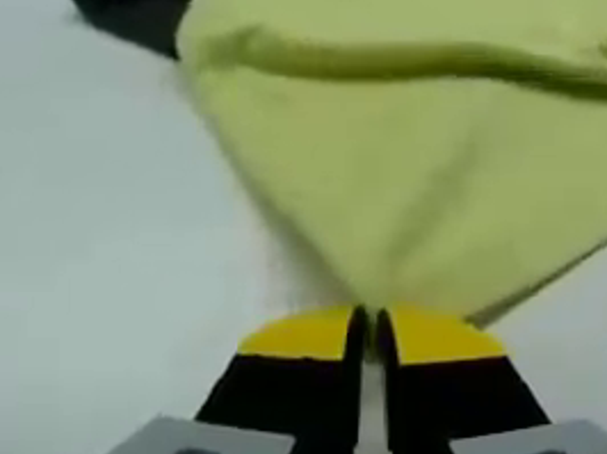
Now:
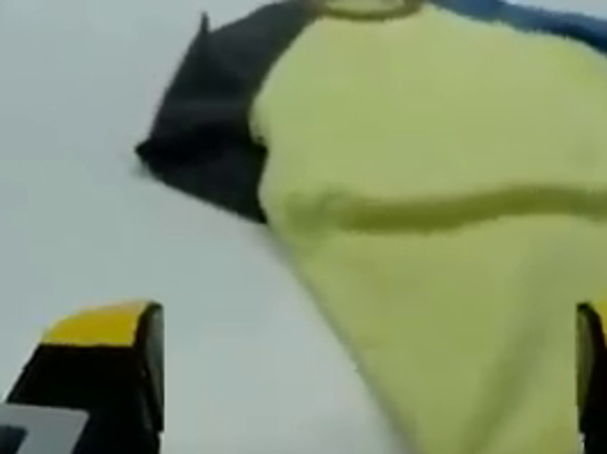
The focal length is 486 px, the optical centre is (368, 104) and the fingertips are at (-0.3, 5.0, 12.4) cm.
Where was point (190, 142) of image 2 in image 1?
out of view
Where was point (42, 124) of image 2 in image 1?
out of view
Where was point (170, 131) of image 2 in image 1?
out of view
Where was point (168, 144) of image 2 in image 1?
out of view
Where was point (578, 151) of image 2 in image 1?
[534, 26]
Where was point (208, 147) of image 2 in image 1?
out of view
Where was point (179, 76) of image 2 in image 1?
out of view
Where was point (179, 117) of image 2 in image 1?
out of view
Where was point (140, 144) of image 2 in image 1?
out of view
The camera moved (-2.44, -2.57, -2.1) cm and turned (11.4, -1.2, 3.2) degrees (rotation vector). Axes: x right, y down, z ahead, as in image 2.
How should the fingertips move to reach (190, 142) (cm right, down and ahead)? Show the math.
In image 1: out of view, so can't triangulate
Estimated depth ≈ 26.5 cm
Right of the camera ≈ -10.2 cm
Down from the camera ≈ 2.2 cm
Offset = (right, down, depth) - fingertips = (-10.2, 2.2, 26.5) - (-0.3, 5.0, 12.4) = (-9.9, -2.8, 14.1) cm
Between the fingers? no
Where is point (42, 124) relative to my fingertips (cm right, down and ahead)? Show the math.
In image 1: out of view, so can't triangulate
Estimated depth ≈ 27.1 cm
Right of the camera ≈ -21.8 cm
Down from the camera ≈ 1.3 cm
Offset = (right, down, depth) - fingertips = (-21.8, 1.3, 27.1) - (-0.3, 5.0, 12.4) = (-21.5, -3.7, 14.7) cm
Between the fingers? no
